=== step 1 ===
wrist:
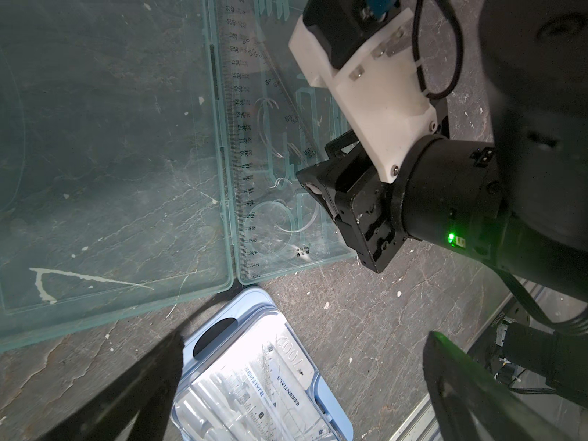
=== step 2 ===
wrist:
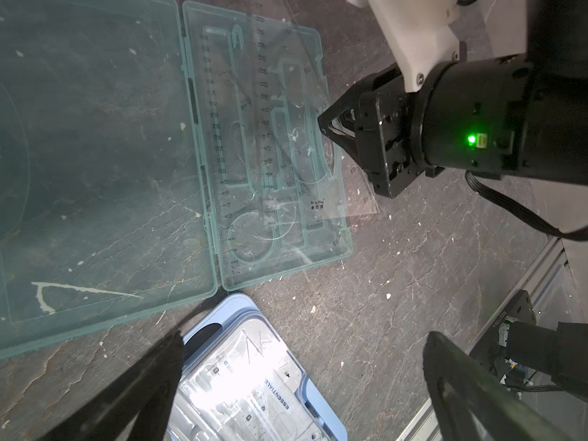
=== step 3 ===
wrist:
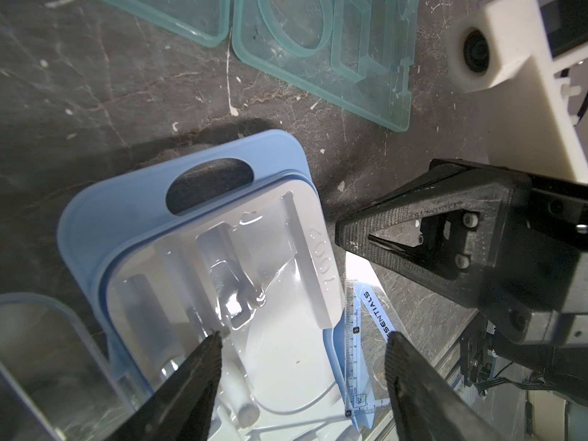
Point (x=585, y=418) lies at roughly 0.546 meters from the camera.
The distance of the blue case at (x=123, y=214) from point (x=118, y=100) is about 0.043 meters.
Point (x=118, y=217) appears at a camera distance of 0.081 meters.
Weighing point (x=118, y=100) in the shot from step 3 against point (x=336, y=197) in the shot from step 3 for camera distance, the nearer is point (x=118, y=100) in the shot from step 3.
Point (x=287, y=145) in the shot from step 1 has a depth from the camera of 0.235 meters.
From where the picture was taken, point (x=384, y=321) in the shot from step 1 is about 0.303 meters away.
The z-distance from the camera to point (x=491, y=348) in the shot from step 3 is 0.359 meters.
